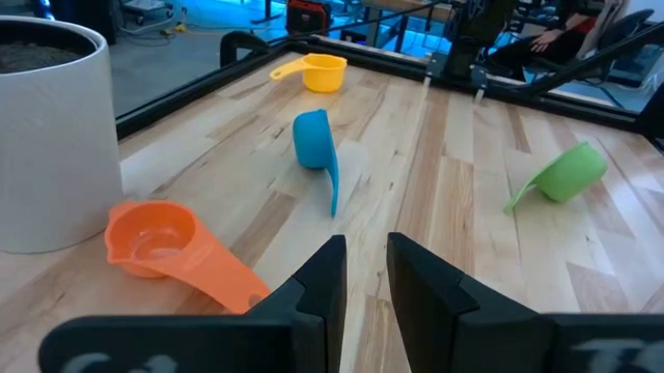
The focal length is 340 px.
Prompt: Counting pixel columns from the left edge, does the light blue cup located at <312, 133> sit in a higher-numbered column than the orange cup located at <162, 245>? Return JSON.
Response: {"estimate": "yes"}

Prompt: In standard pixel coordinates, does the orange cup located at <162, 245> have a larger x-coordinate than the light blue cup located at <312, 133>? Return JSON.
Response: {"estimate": "no"}

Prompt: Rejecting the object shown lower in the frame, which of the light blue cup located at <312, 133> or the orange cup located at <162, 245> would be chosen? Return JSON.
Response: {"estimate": "the light blue cup"}

